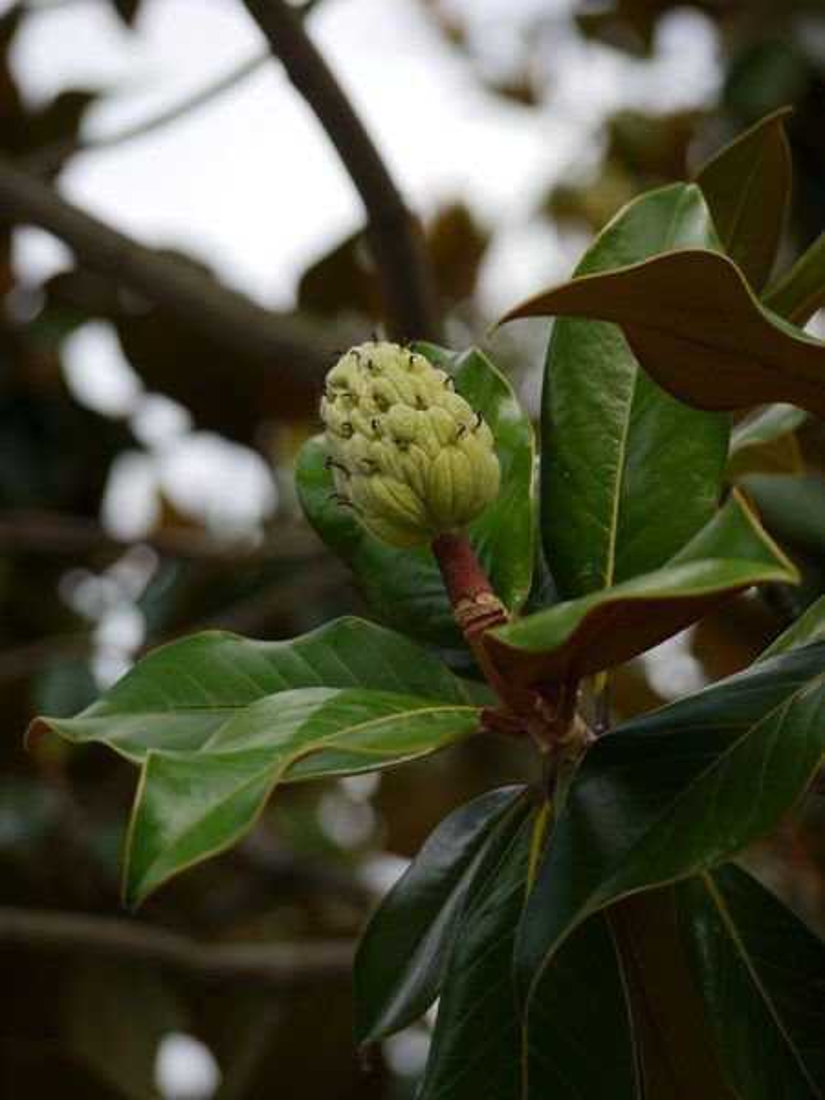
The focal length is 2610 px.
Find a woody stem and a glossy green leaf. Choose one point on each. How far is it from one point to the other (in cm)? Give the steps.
Woody stem: at (472, 600), depth ≈ 86.0 cm
Glossy green leaf: at (246, 677), depth ≈ 88.2 cm
Offset across the image ≈ 8.0 cm
Depth offset = 88.2 - 86.0 = 2.2 cm
Straight-line distance = √(offset across the image² + depth offset²) = √(8.0² + 2.2²) = 8.3 cm
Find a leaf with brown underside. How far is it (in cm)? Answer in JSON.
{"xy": [640, 604], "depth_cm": 76.8}
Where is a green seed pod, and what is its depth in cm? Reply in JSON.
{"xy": [406, 446], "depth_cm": 84.9}
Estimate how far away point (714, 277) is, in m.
0.800
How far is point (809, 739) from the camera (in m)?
0.809
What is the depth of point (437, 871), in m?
0.923
